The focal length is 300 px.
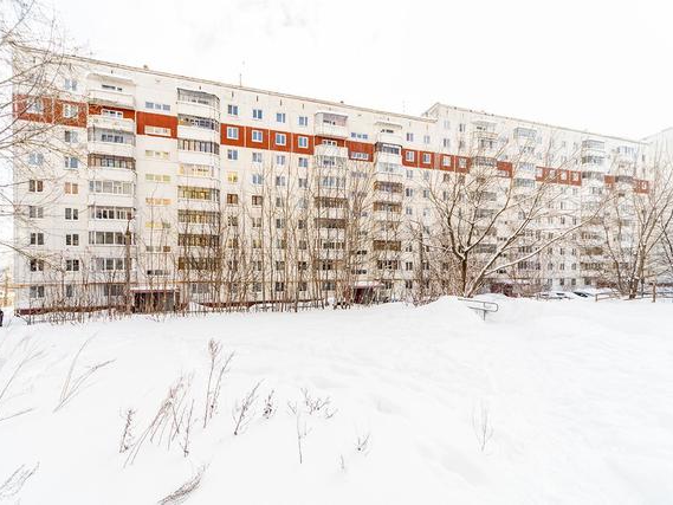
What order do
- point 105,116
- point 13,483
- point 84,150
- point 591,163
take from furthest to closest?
1. point 591,163
2. point 105,116
3. point 84,150
4. point 13,483

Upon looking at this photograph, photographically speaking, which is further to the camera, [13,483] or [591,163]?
[591,163]

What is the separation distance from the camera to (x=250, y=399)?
3.61 m

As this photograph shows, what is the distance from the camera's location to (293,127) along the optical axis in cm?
3190

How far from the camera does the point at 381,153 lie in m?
33.1

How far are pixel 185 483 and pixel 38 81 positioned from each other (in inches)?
241

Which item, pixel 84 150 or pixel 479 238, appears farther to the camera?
pixel 479 238

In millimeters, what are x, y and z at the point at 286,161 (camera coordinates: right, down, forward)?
(-5373, -9829, 32241)

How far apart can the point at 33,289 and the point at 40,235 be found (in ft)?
18.1

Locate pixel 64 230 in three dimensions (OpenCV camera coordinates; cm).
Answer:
(-2314, -192, 2532)

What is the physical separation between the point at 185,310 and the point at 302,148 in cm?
2517

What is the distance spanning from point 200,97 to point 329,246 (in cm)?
2319

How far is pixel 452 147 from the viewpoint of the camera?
1466 inches

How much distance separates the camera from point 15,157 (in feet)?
16.0

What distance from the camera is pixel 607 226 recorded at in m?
20.7

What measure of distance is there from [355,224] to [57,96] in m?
11.4

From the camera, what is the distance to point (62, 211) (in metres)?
25.3

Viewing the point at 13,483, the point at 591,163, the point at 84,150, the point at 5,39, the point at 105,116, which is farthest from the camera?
the point at 591,163

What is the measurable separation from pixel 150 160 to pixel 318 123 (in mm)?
16753

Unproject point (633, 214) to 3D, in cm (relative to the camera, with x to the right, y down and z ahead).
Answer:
(2085, -267, 2120)

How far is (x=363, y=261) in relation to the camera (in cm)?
1578

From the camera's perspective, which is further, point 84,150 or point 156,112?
point 156,112

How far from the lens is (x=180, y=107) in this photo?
89.9 feet
